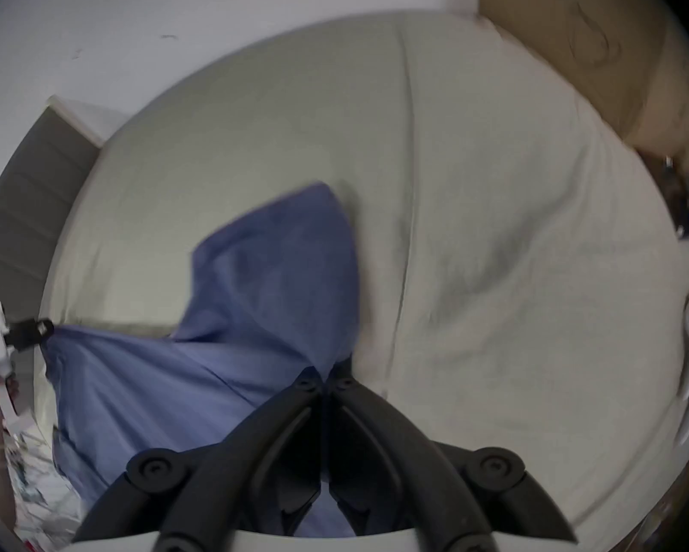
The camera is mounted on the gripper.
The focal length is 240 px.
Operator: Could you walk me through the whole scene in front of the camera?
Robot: A black gripper is holding a piece of blue-purple cloth over a large rounded surface covered in pale, creased fabric. At the left, another dark gripper-like tip meets a corner of the cloth. Around the edges there are a white surface, a grey panel, some brown cardboard-like material and a bit of clutter.
Operator: Which is the more faraway one, pixel <252, 165> or the point at <289, 258>?
Robot: pixel <252, 165>
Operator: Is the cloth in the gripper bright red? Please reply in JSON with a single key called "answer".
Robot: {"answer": "no"}
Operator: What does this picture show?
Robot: It shows a black gripper grasping a blue-purple cloth above a round surface covered with pale fabric.
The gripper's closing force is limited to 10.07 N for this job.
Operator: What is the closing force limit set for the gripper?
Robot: 10.07 N
